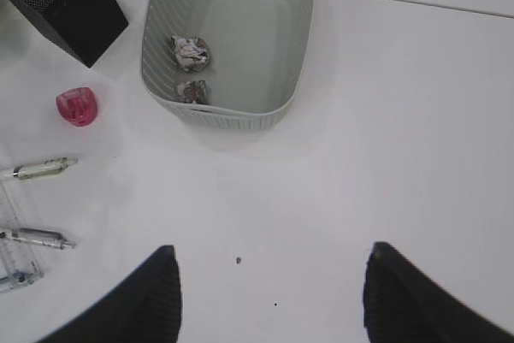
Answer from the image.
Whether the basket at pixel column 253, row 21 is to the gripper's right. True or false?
False

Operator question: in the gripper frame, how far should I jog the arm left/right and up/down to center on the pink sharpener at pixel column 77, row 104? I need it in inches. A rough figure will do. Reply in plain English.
To line the gripper up with the pink sharpener at pixel column 77, row 104 in its own frame, it should move 8 in left and 2 in down.

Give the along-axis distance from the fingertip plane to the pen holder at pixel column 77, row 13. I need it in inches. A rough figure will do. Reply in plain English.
Moving straight along its axis, the tool tip reaches the level of the pen holder at pixel column 77, row 13 after 14 in.

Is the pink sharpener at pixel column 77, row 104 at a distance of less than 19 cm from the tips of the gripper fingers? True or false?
False

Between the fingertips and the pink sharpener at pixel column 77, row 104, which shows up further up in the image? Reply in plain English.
The pink sharpener at pixel column 77, row 104 is further up in the image.

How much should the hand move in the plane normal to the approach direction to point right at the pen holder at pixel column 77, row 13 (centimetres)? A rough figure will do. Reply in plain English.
The in-plane displacement from the gripper axis to the pen holder at pixel column 77, row 13 amounts to 18 cm left and 4 cm up.

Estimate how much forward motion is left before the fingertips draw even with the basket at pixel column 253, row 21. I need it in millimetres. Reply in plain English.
The along-axis distance from the fingertips to the basket at pixel column 253, row 21 works out to 429 mm.

